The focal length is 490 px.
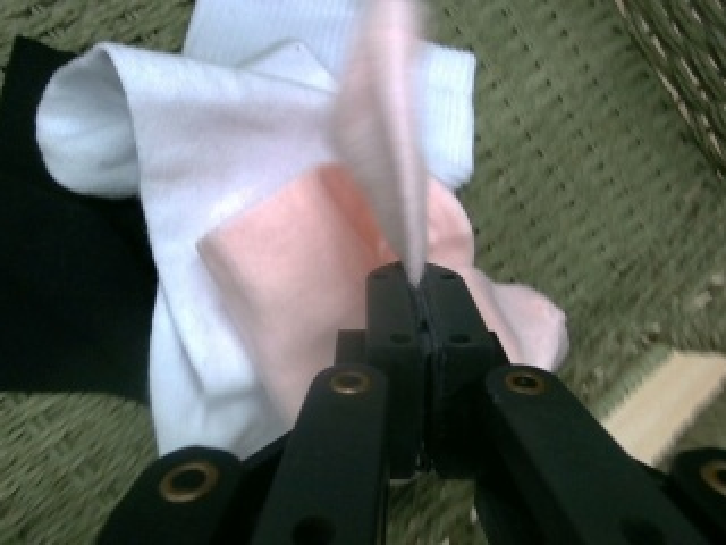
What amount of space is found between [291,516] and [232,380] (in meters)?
0.097

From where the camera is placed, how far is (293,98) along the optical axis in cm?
15.5

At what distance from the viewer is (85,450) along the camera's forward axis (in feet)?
0.541

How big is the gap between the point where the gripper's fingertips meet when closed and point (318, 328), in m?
0.031

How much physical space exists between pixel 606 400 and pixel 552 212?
0.106 m

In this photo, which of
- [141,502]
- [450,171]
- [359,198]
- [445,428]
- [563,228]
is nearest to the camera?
[141,502]

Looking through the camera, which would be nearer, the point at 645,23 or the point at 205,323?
the point at 205,323

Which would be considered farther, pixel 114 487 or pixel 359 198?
pixel 114 487

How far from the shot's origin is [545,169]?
9.11 inches

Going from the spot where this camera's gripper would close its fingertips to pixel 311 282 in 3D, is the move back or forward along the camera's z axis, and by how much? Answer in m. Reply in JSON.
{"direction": "forward", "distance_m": 0.020}

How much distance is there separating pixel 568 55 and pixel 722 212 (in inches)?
4.05

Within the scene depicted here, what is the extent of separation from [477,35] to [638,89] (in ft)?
0.307

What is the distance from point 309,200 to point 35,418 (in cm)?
12.1

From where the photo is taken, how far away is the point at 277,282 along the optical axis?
0.130 metres

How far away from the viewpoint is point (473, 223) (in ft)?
0.712

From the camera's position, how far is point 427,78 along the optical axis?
0.677 ft

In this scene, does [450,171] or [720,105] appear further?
[720,105]

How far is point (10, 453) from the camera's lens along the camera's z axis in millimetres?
160

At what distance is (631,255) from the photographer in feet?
0.787

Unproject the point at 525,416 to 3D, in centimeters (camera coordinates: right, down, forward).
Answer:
(2.1, 1.9, 6.4)

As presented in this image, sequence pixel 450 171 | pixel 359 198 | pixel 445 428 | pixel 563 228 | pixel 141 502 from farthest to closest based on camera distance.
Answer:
1. pixel 563 228
2. pixel 450 171
3. pixel 359 198
4. pixel 445 428
5. pixel 141 502

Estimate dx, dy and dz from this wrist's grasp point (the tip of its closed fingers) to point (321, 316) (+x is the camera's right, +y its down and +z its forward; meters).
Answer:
(-0.021, 0.004, 0.021)

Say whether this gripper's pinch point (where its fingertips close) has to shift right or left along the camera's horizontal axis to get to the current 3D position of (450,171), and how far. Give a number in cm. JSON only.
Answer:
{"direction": "right", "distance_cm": 2.6}

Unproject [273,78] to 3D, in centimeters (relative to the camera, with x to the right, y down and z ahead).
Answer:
(-2.8, -6.0, 15.3)

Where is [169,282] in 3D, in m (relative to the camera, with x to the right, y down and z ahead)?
(-0.055, 0.003, 0.140)

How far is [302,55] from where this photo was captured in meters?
0.169

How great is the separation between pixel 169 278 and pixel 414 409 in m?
0.089
